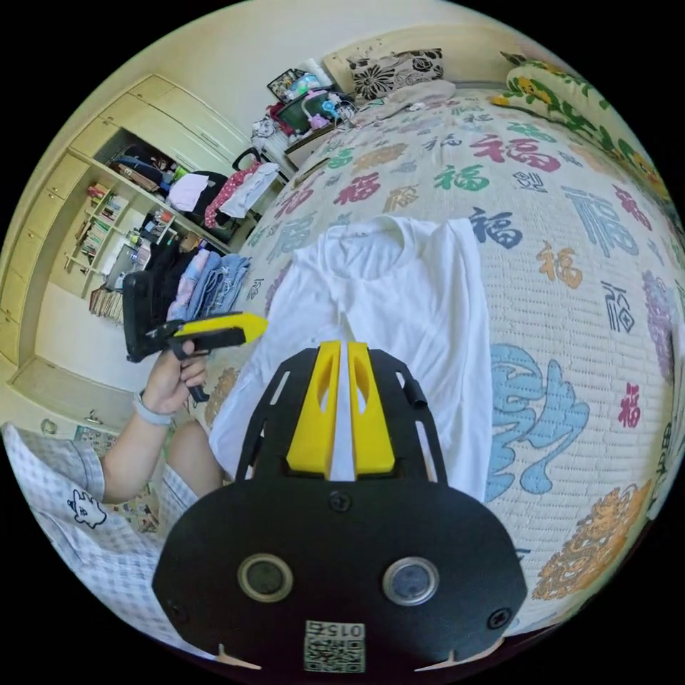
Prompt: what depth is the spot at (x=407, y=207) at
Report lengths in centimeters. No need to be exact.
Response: 28 cm, roughly.

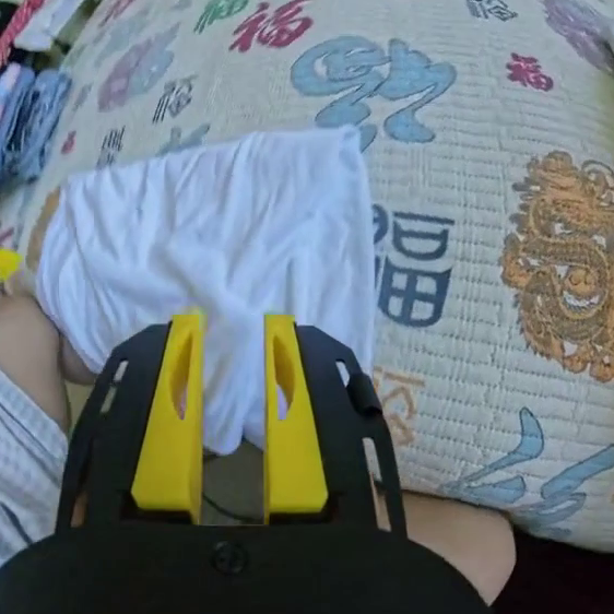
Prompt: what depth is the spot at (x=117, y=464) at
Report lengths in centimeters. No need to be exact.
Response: 5 cm, roughly.

